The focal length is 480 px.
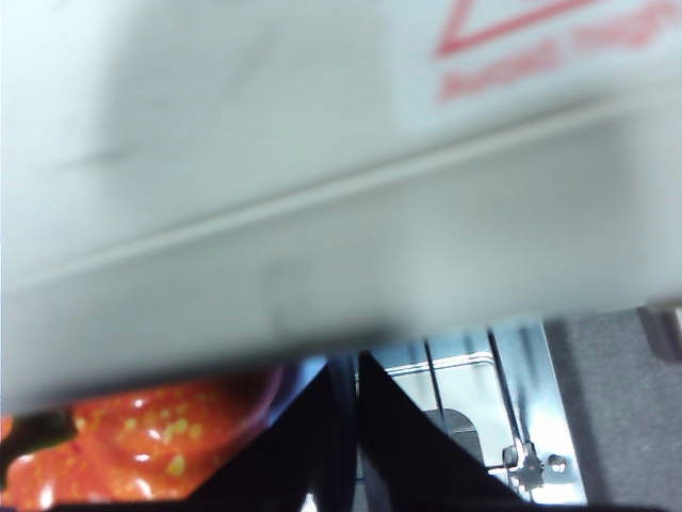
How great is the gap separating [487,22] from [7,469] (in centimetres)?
17.3

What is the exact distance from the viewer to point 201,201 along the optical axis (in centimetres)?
14.2

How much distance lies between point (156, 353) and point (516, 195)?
0.104 m

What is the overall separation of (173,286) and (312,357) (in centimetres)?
4.3

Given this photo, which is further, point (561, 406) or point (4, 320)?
point (561, 406)

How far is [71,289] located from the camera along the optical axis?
0.140 metres

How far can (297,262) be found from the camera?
12.5 centimetres

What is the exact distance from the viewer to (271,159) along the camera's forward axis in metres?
0.144

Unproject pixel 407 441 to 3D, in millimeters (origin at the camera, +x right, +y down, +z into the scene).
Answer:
(10, 31, 81)

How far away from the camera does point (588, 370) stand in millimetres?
205

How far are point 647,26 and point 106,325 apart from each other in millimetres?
166

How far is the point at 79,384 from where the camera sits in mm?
122

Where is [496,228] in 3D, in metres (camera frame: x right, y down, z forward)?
(0.040, -0.007, 0.131)

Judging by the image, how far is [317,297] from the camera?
4.78 inches

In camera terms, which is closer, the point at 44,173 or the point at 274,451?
the point at 274,451

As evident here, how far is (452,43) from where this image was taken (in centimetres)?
14.1

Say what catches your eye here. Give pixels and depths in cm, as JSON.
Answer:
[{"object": "pumpkin", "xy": [128, 443], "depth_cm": 11.0}]
